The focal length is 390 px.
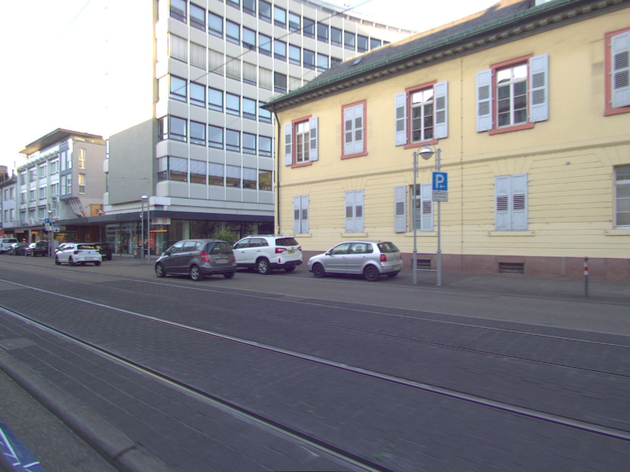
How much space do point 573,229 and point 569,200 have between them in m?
0.98

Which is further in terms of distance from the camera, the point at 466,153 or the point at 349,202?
the point at 349,202

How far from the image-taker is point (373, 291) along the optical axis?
38.5 feet

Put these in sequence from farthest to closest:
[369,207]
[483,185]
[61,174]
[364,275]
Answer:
[61,174] > [369,207] > [483,185] > [364,275]

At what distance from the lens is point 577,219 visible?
43.5 feet

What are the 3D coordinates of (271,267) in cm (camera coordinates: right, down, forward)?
(-190, 134, 1698)

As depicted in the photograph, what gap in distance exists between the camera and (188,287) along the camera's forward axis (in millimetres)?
11970

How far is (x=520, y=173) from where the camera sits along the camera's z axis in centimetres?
1437

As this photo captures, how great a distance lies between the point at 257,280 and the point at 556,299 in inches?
398

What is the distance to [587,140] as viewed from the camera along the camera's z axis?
1303 centimetres

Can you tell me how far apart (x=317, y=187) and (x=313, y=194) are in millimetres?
479

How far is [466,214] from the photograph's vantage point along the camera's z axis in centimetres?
1563

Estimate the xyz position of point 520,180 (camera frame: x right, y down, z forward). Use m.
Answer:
(7.49, -1.97, 14.35)

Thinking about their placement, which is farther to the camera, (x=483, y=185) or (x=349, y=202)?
(x=349, y=202)

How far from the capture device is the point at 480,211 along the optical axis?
15.3 m

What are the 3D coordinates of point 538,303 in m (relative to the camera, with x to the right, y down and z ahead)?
(5.28, 1.55, 9.35)

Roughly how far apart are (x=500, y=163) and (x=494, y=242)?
292cm

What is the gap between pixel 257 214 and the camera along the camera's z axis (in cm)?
3735

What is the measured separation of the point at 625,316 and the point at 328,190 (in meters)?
14.1

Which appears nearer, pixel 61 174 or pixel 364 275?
pixel 364 275

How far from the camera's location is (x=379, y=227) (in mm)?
18208

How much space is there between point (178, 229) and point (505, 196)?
31.8 metres

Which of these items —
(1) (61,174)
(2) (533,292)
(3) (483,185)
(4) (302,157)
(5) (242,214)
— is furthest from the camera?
(1) (61,174)
